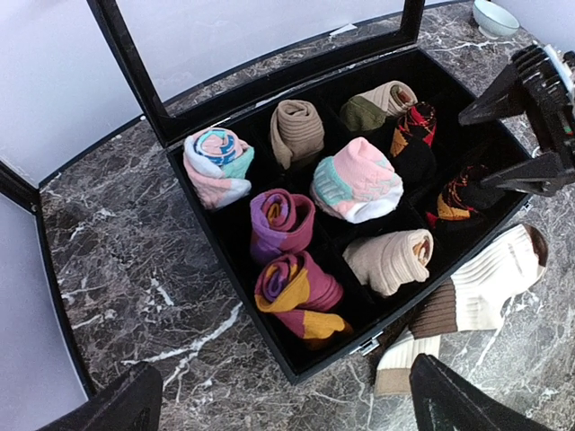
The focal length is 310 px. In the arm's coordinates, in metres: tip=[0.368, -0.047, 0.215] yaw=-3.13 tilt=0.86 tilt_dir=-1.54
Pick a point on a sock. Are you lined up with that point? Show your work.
Sock: pixel (411, 159)
Where the gripper would land if it went straight down: (290, 364)
Offset right in the picture ≈ 0.127 m
Offset up in the picture ≈ 0.184 m
Picture right, in the arm's axes = (cos(yaw), sin(yaw)) = (cos(-3.13), sin(-3.13)) = (-1.000, -0.012)
Picture up, in the arm's axes = (-sin(yaw), cos(yaw)) = (0.012, -1.000)
Move = offset right * picture right + offset up * picture up = 0.127 * (-1.000, -0.012) + 0.184 * (0.012, -1.000) = (-0.125, -0.186) m
Target = tip + move = (0.368, -0.047) + (-0.125, -0.186) = (0.243, -0.233) m
Distance to move = sqrt((-0.125)^2 + (-0.186)^2) = 0.224 m
Lined up (within 0.02 m)? 0.224 >= 0.02, so no
